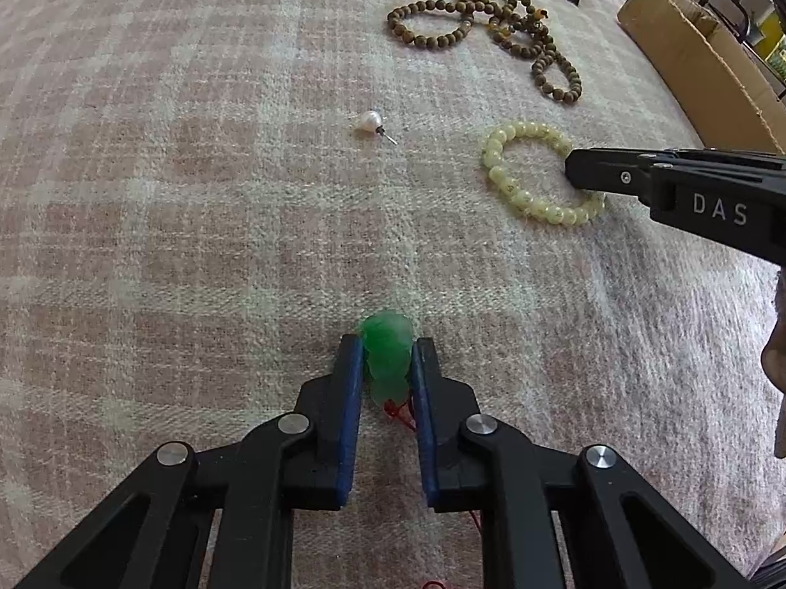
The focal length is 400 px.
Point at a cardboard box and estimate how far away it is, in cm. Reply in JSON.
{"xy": [696, 66], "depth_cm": 21.3}
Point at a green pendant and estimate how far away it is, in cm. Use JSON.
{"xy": [388, 336], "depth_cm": 11.8}
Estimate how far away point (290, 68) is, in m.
0.163
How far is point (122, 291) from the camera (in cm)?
11.0
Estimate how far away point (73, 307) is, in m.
0.103
